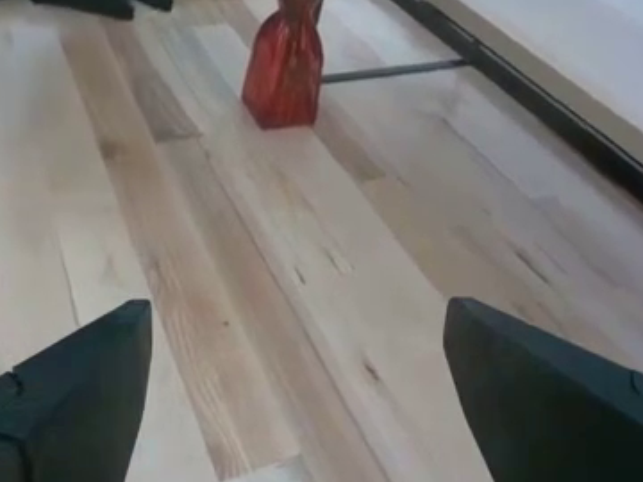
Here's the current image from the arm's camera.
> Tell me the distance between the camera and the spot at [456, 33]. Give it in mm. A rough figure will do.
641 mm from the camera.
> Tell me the distance between the camera and the spot at [299, 318]. Give it in mm. A rough figure will do.
349 mm from the camera.
> Tell me the distance between the camera and the spot at [527, 184]. Give it in mm. A rough figure will do.
493 mm from the camera.
> Tell me the distance between the camera and the spot at [520, 209]. Give it in mm. A rough figure will do.
468 mm from the camera.
> Tell me the distance between the camera and the spot at [640, 106]. Give it in mm. A rough figure will do.
296 mm from the camera.
